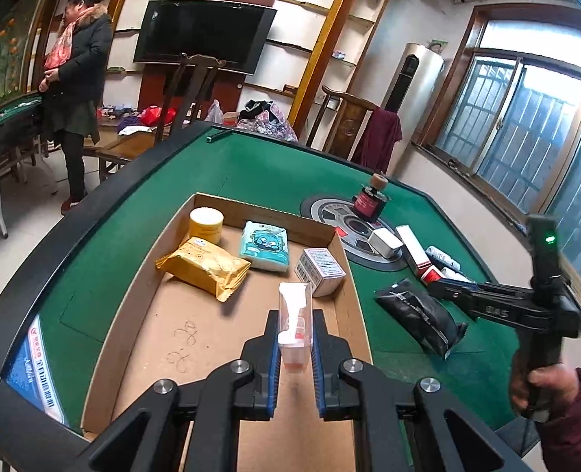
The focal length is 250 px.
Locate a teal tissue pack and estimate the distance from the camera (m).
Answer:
[265,245], 0.290 m

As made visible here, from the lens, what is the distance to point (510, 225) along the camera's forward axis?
99.2 centimetres

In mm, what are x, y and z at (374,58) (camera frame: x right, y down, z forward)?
(731, -1602, 1726)

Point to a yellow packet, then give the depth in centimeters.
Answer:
[205, 267], 22.0 centimeters

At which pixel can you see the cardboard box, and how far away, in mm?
(199, 328), 200 mm

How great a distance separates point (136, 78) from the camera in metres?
1.806

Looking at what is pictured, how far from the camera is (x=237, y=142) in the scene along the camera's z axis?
25.82 inches

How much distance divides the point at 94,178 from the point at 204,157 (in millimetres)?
1640

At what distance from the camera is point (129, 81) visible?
181.2 centimetres

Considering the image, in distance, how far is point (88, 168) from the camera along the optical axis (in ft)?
5.019

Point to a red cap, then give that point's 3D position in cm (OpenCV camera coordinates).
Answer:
(295, 324), at (0.2, 3.7, 10.0)

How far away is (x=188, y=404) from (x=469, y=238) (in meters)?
1.693

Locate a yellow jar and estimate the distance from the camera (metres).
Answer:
(206, 223), 0.268 metres

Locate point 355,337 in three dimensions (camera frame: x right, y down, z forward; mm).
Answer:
(63, 98, 223)

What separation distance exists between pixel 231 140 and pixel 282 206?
342mm

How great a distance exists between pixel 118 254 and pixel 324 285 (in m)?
0.237

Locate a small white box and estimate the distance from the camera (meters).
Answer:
(321, 269), 0.266 meters

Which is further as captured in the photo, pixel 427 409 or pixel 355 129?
pixel 355 129

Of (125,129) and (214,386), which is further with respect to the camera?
(125,129)

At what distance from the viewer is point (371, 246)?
41.7 centimetres

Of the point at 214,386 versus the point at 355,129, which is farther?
the point at 355,129

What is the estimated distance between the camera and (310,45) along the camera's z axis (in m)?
1.770

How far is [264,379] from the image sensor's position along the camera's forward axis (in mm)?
71
